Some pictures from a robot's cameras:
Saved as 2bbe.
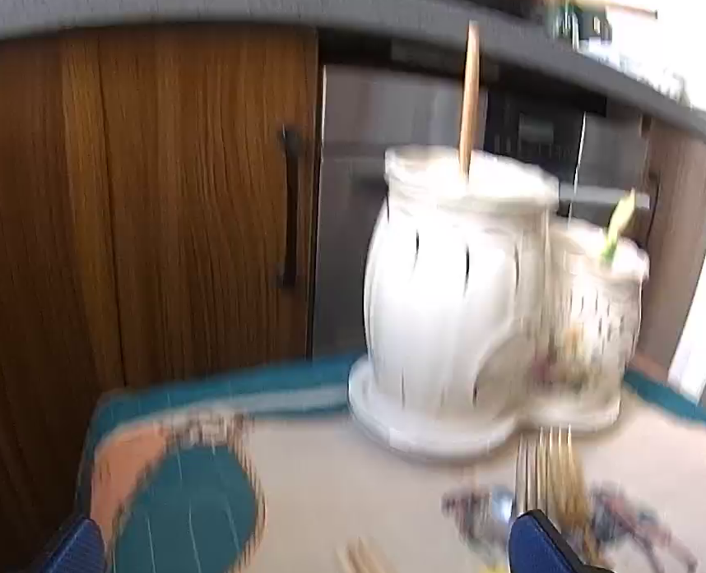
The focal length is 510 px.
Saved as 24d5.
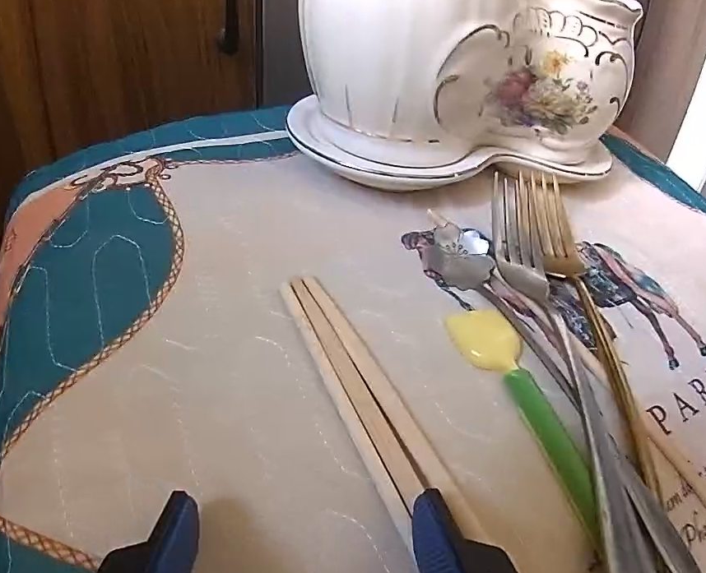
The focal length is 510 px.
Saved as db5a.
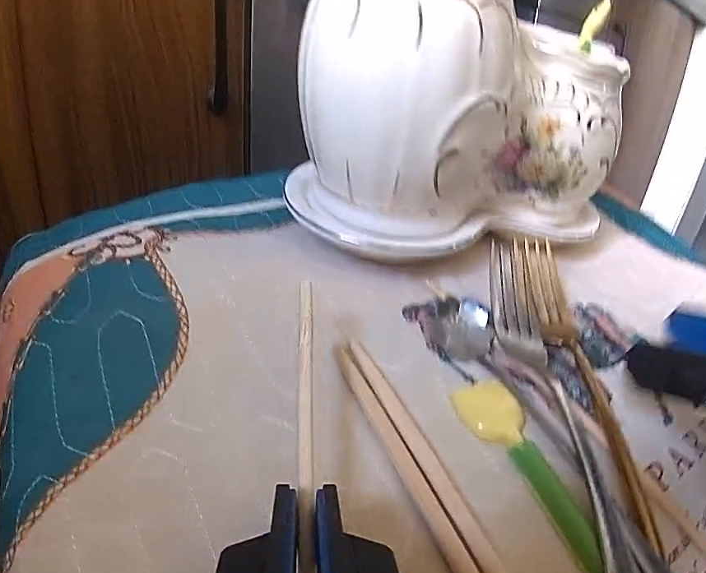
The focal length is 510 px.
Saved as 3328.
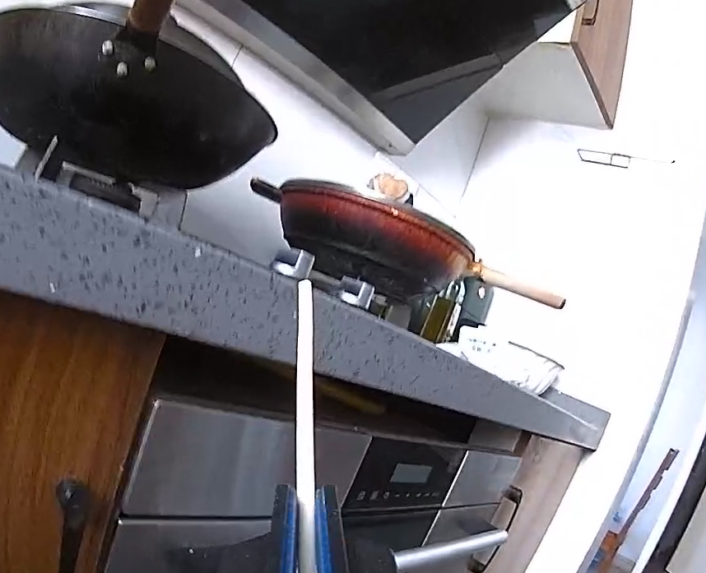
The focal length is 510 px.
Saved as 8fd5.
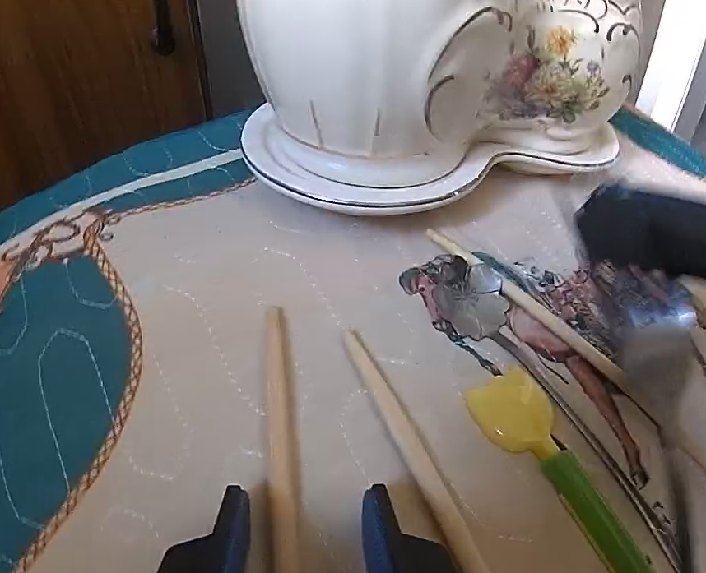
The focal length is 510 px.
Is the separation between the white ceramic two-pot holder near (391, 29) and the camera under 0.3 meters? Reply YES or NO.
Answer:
YES
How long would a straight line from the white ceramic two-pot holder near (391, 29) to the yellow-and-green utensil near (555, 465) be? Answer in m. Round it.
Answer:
0.13 meters
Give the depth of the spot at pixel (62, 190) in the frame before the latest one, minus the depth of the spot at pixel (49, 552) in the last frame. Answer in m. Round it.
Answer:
0.07 meters
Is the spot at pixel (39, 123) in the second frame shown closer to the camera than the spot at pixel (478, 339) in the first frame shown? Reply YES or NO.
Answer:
NO
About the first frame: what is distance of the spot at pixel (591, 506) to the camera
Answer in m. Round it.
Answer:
0.24 meters
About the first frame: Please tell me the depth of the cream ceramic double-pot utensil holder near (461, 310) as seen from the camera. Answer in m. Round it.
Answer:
0.22 meters
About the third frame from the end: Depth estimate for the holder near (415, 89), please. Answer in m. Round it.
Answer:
0.18 meters
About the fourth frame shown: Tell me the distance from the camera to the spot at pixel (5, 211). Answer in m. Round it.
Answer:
0.15 meters
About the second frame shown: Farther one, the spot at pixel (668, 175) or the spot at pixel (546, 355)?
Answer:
the spot at pixel (668, 175)
